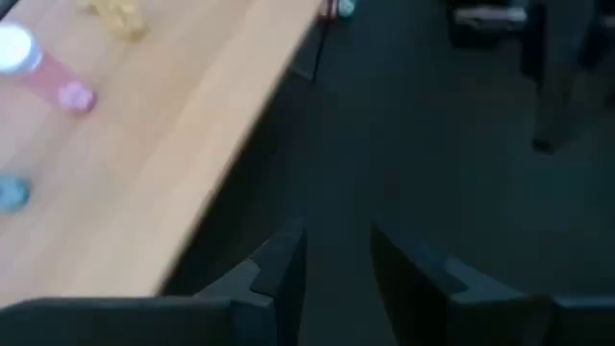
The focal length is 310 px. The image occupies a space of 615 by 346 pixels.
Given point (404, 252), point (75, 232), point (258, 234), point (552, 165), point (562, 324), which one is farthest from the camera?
point (552, 165)

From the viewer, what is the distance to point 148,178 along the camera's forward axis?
0.688 ft

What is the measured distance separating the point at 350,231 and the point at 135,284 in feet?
0.744

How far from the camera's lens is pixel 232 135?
0.222m

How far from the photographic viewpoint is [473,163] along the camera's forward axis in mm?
390

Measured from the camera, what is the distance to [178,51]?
23.1 cm

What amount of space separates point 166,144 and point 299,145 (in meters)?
0.182

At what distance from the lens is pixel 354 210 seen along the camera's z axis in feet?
1.197

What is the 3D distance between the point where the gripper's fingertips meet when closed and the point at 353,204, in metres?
0.260

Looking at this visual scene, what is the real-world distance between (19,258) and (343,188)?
11.22 inches

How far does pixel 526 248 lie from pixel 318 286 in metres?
0.257

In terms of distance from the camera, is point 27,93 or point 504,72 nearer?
point 27,93

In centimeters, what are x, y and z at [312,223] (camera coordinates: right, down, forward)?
(0.3, 5.4, 35.7)

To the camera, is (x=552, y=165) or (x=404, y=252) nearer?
(x=404, y=252)

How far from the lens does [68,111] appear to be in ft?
0.704

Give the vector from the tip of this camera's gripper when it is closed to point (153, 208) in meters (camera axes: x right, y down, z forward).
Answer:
(-0.114, 0.002, 0.096)

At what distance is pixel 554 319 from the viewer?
35mm

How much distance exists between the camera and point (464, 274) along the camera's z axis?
6.3 cm

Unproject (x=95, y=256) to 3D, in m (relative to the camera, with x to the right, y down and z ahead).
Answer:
(-0.137, 0.051, 0.196)

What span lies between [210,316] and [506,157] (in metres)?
0.449

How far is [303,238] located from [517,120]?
0.435 meters

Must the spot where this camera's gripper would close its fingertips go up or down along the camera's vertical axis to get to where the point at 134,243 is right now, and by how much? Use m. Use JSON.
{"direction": "down", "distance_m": 0.025}

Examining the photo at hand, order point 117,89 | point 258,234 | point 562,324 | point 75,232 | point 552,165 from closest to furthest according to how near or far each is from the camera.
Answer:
point 562,324, point 75,232, point 117,89, point 258,234, point 552,165

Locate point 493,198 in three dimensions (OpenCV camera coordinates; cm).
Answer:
(22.8, 2.8, 38.3)

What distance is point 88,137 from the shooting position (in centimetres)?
21.2

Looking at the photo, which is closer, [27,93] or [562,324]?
[562,324]

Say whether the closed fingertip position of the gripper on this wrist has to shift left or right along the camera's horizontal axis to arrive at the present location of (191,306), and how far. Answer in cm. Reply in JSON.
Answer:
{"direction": "left", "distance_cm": 2.3}
